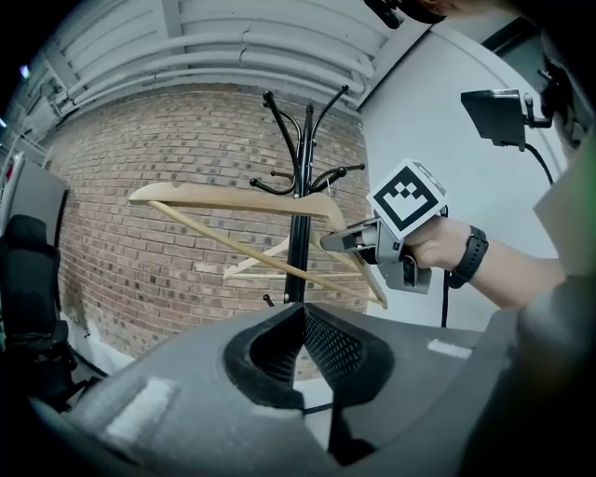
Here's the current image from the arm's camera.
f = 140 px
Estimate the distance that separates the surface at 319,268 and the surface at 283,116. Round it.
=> 107 centimeters
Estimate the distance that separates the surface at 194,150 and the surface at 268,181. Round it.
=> 50 centimeters
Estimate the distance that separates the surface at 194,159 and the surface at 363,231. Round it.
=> 93 centimeters
